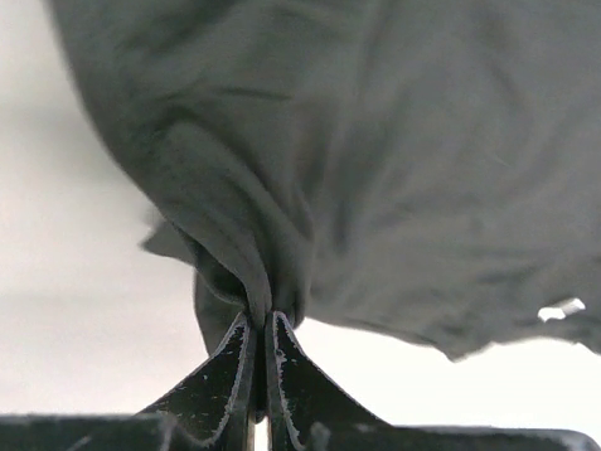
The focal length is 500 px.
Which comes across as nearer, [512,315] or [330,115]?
[330,115]

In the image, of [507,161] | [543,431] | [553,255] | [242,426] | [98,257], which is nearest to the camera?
[543,431]

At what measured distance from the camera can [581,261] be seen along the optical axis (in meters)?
0.32

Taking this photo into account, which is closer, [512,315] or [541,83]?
[541,83]

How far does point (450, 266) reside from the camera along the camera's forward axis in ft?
0.90

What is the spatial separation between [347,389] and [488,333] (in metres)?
0.10

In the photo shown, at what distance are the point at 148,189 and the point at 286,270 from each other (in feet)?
0.18

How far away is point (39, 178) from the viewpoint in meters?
0.16

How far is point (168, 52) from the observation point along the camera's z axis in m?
0.15

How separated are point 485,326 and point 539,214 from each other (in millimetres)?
81

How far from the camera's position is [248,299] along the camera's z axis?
0.15 m

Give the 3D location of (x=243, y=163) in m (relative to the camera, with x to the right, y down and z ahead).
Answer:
(-0.019, -0.021, 0.168)

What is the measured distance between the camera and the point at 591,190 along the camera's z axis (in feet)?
0.91

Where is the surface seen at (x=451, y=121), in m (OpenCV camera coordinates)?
(0.062, -0.042, 0.208)

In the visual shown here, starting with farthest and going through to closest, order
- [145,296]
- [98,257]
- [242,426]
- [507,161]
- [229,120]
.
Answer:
[507,161] → [145,296] → [98,257] → [229,120] → [242,426]

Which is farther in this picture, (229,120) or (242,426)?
(229,120)

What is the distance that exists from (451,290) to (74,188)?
0.21m

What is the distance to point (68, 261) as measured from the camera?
0.18 meters

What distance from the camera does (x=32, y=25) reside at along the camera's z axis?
0.442 feet

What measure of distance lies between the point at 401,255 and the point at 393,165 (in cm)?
5.9

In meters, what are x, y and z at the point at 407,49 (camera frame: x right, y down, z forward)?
(0.037, -0.061, 0.179)

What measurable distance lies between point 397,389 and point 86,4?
30.4cm

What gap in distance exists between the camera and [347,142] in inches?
7.61
